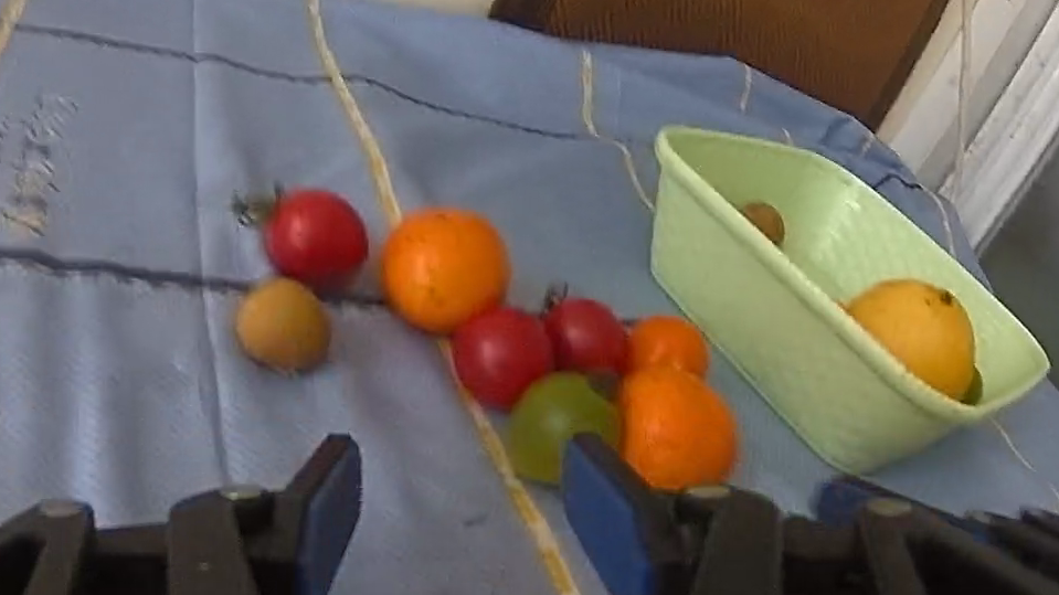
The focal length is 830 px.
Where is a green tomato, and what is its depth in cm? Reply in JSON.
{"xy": [561, 407], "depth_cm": 20.5}
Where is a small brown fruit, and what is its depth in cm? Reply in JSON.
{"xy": [285, 328], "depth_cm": 20.2}
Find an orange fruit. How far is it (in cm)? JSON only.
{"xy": [444, 263], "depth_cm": 23.2}
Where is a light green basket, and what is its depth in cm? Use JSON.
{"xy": [763, 303], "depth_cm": 27.8}
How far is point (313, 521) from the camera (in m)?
0.101
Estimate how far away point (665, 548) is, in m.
0.097
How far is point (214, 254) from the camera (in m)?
0.234
